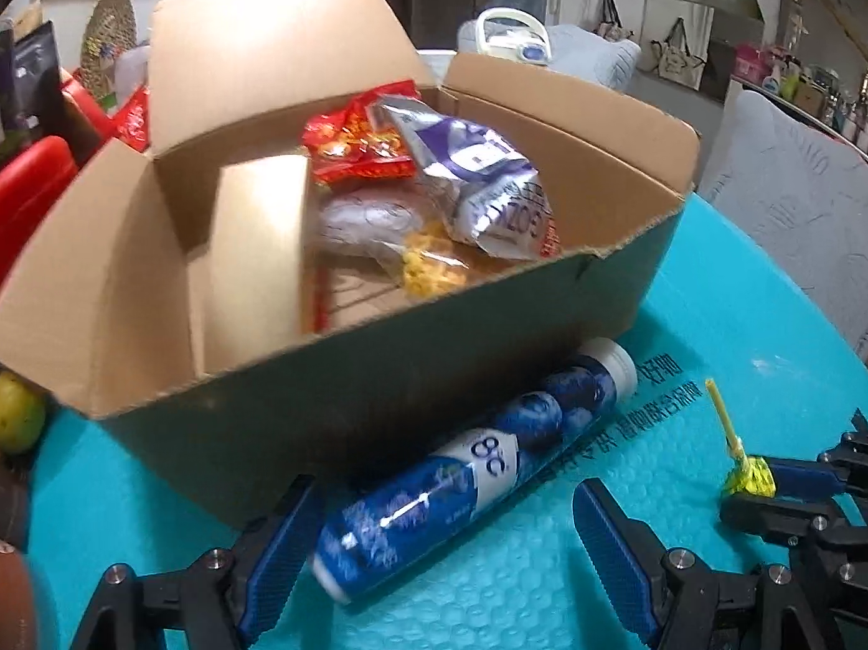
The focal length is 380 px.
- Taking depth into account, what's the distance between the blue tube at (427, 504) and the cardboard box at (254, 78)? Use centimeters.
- 30.7cm.
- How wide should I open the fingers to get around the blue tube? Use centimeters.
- 2.6cm.
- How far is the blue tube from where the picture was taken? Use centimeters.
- 11.3cm.
